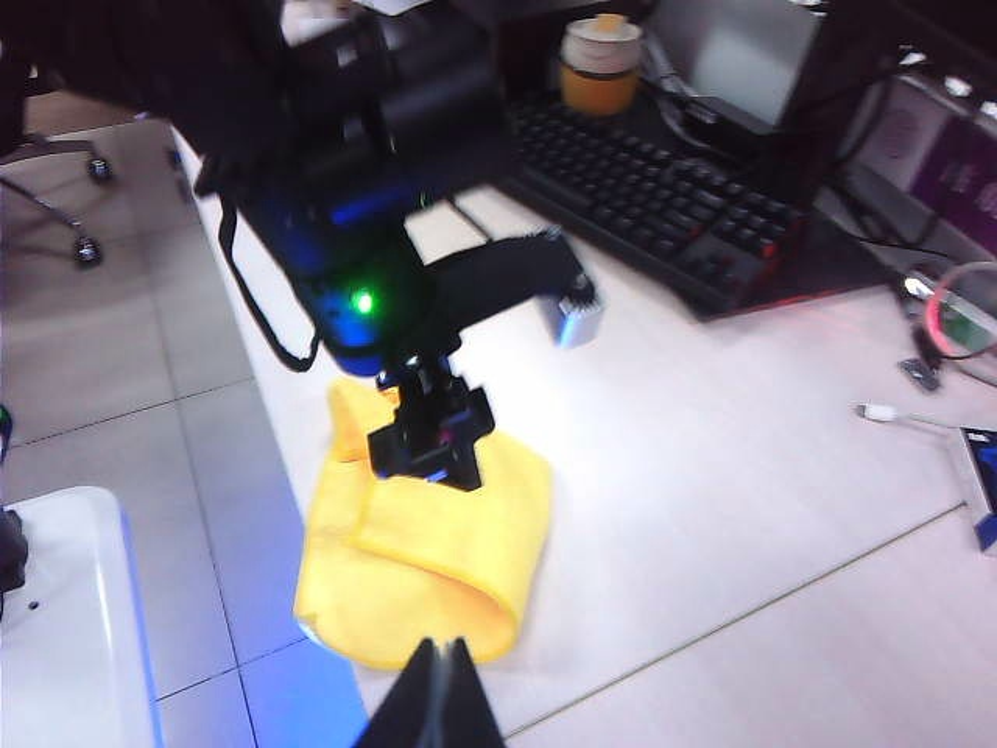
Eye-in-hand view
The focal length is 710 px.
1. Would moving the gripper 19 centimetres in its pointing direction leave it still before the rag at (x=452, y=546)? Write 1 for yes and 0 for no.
1
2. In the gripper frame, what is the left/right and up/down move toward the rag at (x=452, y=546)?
left 3.0 centimetres, then down 23.3 centimetres
